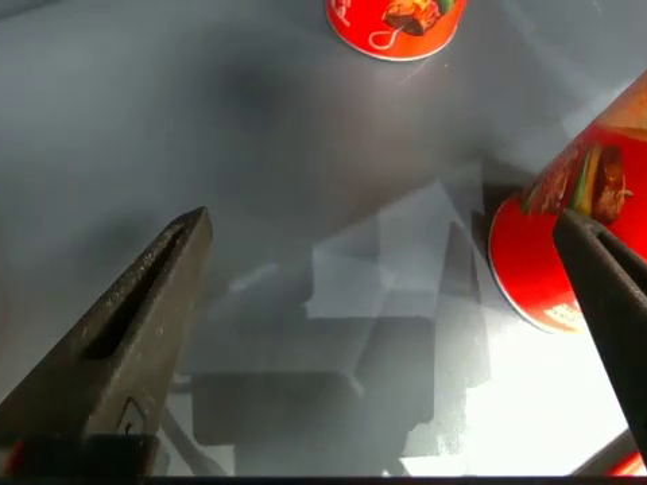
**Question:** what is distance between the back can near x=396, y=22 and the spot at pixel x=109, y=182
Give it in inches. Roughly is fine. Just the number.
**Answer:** 6

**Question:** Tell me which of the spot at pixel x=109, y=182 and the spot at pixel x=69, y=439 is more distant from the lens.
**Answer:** spot at pixel x=109, y=182

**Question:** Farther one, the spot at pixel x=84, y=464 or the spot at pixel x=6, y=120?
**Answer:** spot at pixel x=6, y=120

